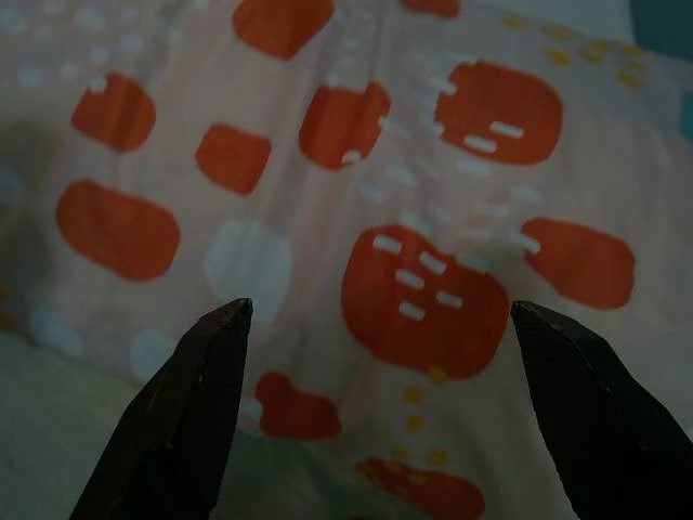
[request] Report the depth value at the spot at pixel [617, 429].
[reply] It's roughly 71 mm from the lens.
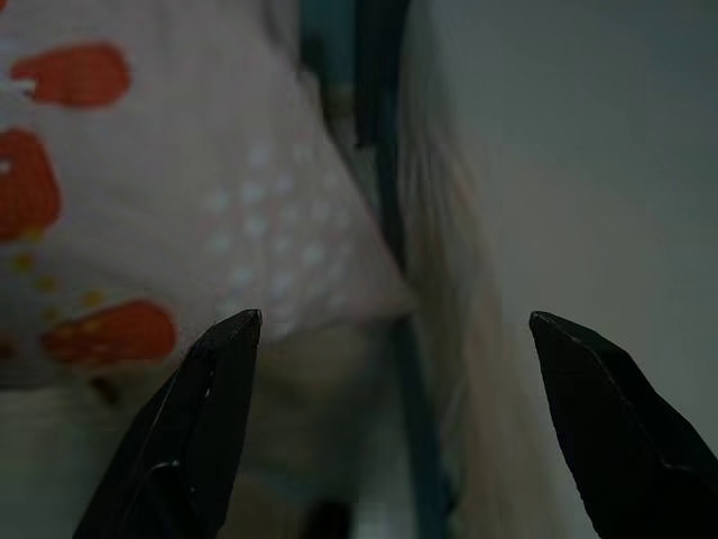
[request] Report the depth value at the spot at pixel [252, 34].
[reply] It's roughly 279 mm from the lens.
